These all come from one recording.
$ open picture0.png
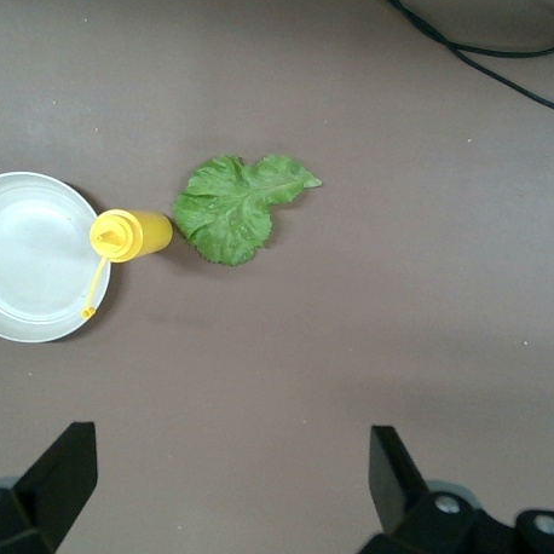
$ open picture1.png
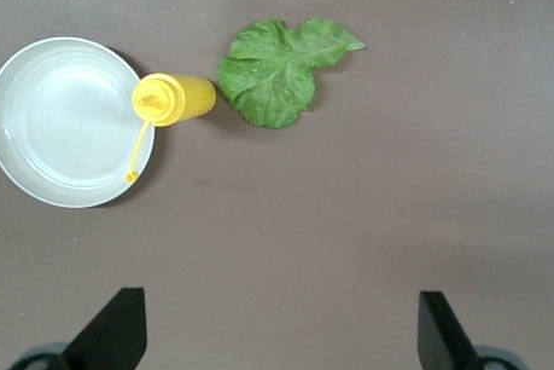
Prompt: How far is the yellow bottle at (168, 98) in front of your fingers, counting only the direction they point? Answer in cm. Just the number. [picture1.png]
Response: 25.2

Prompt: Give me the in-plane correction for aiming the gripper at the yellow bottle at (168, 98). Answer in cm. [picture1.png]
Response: 11.6 left, 6.0 up

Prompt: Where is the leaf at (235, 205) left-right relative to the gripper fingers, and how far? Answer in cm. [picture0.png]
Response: 2.3 left

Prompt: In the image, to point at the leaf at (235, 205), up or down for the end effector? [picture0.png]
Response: up

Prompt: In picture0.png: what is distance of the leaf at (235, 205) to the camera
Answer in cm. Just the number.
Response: 54.0

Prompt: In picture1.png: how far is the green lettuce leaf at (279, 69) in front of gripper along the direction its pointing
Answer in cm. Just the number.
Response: 38.5

